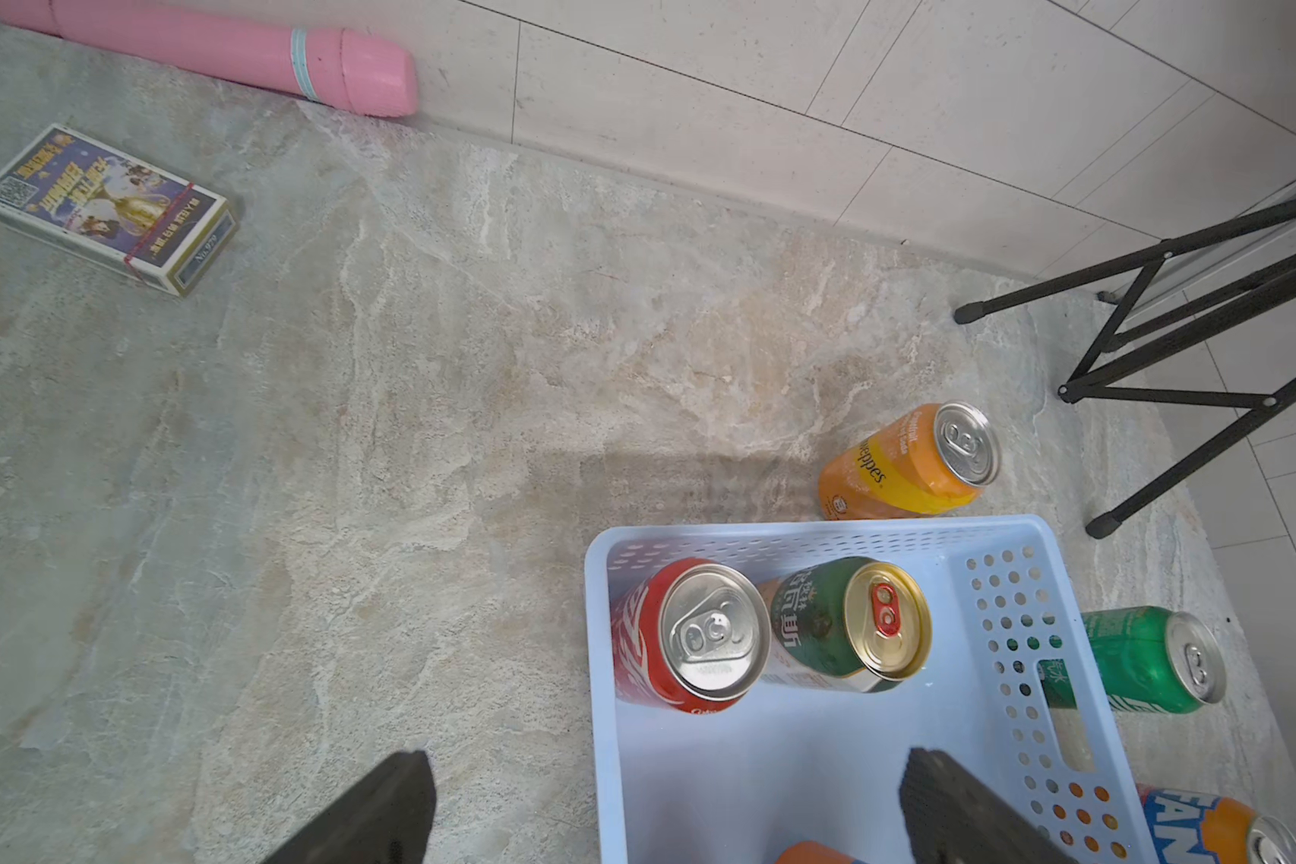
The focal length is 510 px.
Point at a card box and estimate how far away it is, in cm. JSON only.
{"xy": [112, 210], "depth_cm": 27.2}
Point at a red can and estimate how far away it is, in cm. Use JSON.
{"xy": [689, 632], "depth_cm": 21.4}
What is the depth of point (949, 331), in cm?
51.4
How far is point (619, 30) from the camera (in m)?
0.358
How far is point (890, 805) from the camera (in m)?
0.341
